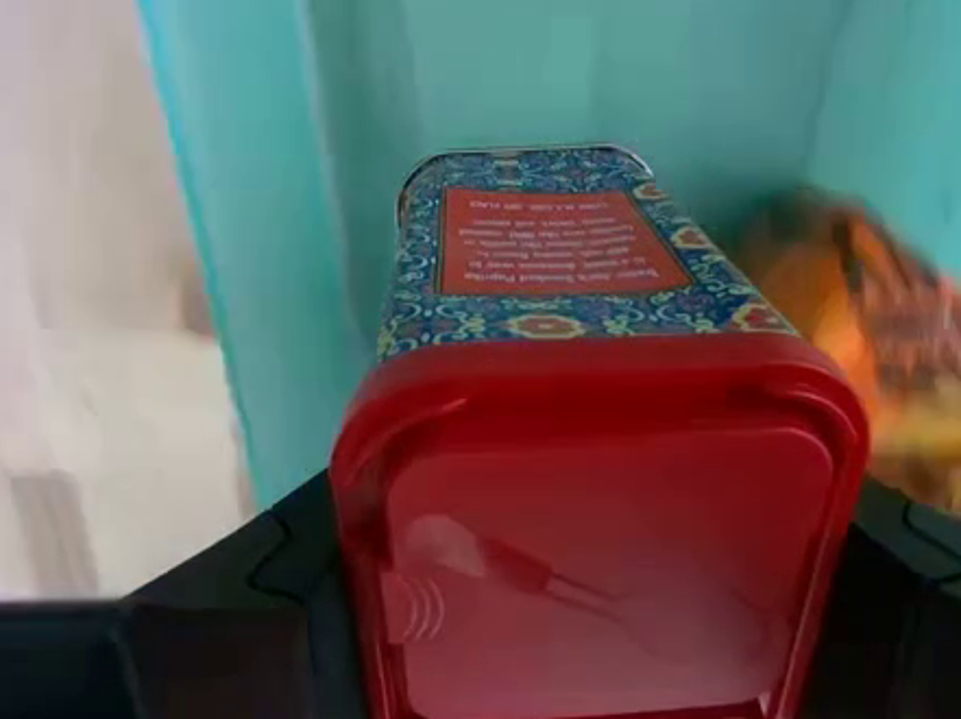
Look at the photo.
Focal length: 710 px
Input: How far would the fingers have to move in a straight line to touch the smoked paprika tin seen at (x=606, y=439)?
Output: ~5.0 cm
